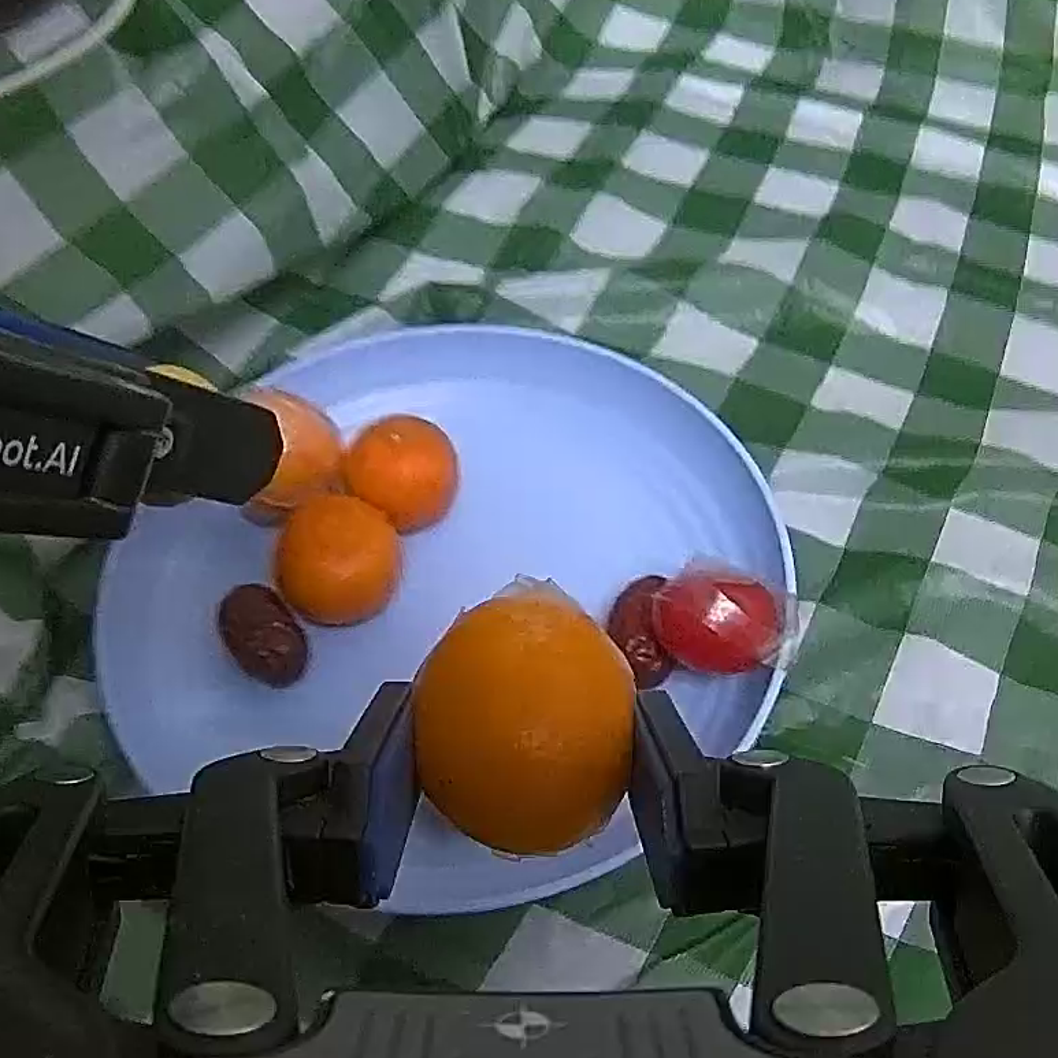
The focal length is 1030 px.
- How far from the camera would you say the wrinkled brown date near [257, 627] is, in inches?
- That's 11 in.
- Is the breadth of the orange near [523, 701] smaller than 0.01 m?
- No.
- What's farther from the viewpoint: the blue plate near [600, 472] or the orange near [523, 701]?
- The more distant is the blue plate.
